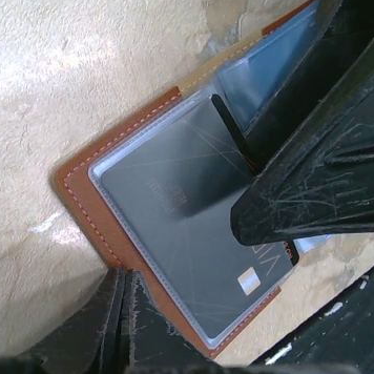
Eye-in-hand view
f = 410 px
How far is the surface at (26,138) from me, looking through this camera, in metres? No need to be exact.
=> 0.13 m
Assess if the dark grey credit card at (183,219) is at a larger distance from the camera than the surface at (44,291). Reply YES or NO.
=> YES
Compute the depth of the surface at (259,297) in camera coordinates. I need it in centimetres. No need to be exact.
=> 18 cm
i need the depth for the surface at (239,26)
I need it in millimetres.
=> 172 mm
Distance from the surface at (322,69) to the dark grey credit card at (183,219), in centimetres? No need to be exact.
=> 7 cm
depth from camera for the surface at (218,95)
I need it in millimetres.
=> 159 mm
